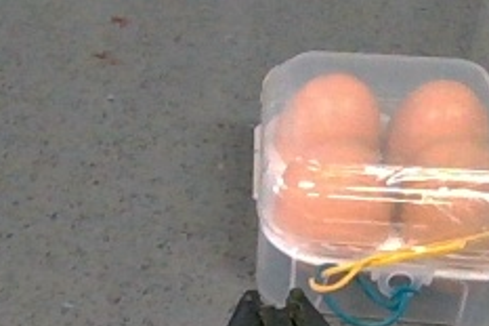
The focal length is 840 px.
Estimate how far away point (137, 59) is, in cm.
46.6
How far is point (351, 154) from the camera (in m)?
0.299
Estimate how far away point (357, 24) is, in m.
0.520
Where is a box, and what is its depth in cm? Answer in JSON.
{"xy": [393, 173], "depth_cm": 29.3}
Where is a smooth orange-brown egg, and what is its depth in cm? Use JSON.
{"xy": [334, 110], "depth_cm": 32.3}
